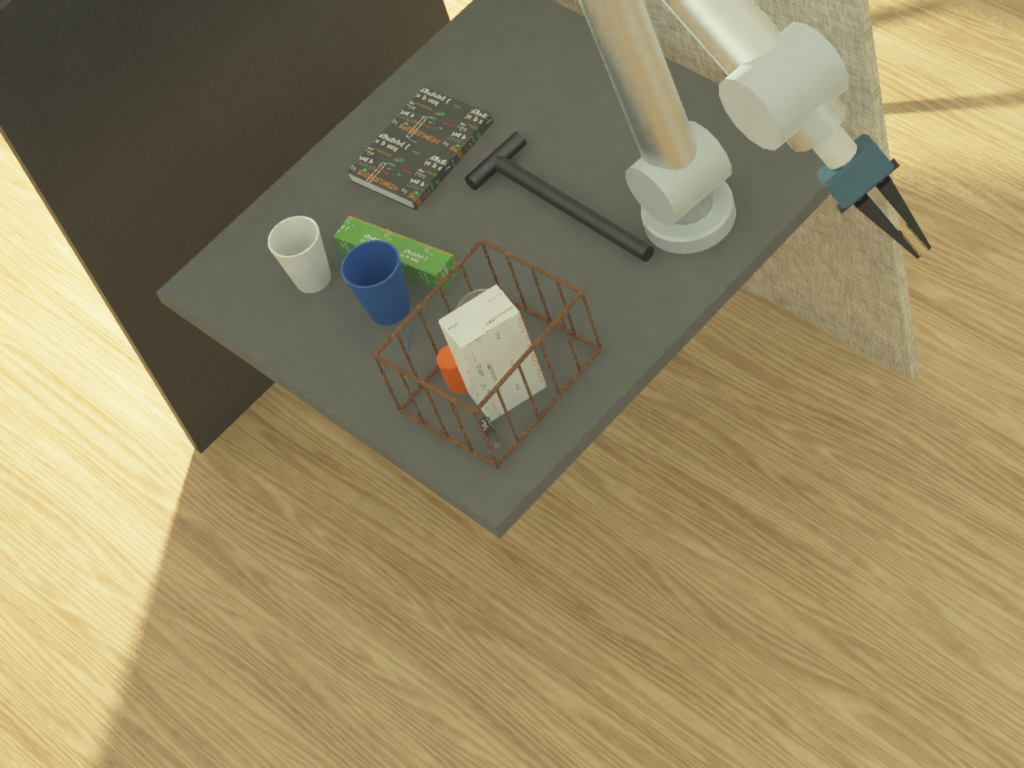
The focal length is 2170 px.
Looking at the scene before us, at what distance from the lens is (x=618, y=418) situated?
148.06 inches

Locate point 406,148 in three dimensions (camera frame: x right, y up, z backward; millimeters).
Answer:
(-163, 365, -3366)

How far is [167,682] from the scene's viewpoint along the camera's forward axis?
365.5 cm

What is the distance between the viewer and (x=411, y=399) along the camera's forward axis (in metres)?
3.02

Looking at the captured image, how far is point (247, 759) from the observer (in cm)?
353.1

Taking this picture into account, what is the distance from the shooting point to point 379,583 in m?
3.67

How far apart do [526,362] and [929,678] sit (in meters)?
0.86

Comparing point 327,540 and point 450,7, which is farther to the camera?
point 450,7

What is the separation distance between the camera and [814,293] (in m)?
3.69

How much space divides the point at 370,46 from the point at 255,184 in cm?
31.4

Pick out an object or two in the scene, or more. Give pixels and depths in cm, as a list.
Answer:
- cup [301, 253]: 317.8 cm

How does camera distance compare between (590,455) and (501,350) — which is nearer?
(501,350)

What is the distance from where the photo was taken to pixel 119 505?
3.90m

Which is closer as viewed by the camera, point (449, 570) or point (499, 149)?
point (499, 149)

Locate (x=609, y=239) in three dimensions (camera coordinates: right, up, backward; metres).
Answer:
(0.142, 0.211, -3.174)

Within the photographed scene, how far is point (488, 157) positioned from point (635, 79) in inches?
17.07

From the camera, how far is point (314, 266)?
10.545ft

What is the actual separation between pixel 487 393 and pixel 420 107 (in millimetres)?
618
